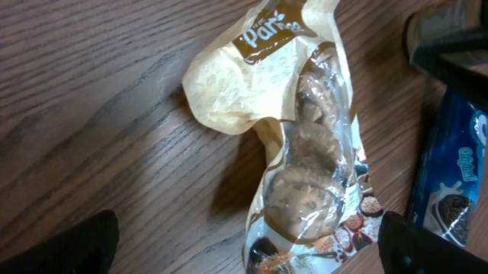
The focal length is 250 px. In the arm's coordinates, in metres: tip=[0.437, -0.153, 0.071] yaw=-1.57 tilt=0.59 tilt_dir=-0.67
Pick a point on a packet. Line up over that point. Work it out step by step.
Packet: at (267, 79)
Spot straight below the gripper: (198, 186)
Offset right in the image: about 0.036 m
Offset up in the image: about 0.069 m
Image right, in the arm's axes = (cos(yaw), sin(yaw)) = (cos(-1.57), sin(-1.57)) = (0.001, -1.000)
Image up, in the arm's axes = (-sin(yaw), cos(yaw)) = (1.000, 0.001)
Move = offset right * image right + offset up * image up = 0.036 * (0.001, -1.000) + 0.069 * (1.000, 0.001) = (0.069, -0.036) m
New position = tip + move = (0.437, -0.153) + (0.069, -0.036) = (0.506, -0.189) m
Distance to move = sqrt(0.069^2 + (-0.036)^2) = 0.078 m
Already lined up (within 0.02 m)? 0.078 >= 0.02, so no
